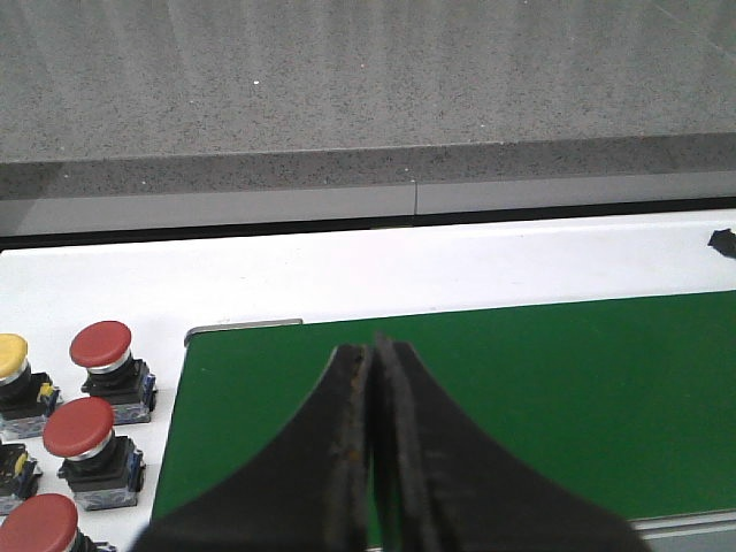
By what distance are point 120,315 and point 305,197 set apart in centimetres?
19.6

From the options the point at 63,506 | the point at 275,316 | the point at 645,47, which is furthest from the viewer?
the point at 645,47

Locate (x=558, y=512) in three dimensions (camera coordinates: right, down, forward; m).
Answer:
(0.020, 0.027, 0.059)

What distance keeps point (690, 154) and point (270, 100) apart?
16.23 inches

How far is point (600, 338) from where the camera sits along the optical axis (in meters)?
0.368

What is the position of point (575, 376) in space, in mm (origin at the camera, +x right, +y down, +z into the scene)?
(126, 77, 346)

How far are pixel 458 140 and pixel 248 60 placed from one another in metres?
0.299

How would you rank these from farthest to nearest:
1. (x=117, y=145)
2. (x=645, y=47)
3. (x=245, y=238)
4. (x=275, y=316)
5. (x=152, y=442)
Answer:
(x=645, y=47) → (x=245, y=238) → (x=117, y=145) → (x=275, y=316) → (x=152, y=442)

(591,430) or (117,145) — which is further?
(117,145)

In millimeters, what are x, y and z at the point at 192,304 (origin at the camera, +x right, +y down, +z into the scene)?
(-154, 47, 494)

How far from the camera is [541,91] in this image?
1.935ft

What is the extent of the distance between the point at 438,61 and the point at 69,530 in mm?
569

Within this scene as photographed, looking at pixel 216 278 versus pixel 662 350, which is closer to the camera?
pixel 662 350

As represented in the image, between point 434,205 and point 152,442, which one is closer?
point 152,442

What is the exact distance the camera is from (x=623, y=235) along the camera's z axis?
55.5 centimetres

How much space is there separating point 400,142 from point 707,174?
1.011 ft

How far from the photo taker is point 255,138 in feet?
1.723

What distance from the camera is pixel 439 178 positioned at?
53.9cm

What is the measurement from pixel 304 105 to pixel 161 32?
0.298 m

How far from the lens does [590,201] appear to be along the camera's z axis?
57.8 cm

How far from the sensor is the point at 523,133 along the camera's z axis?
523mm

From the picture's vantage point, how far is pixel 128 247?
55.7 centimetres

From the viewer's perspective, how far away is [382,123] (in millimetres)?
544
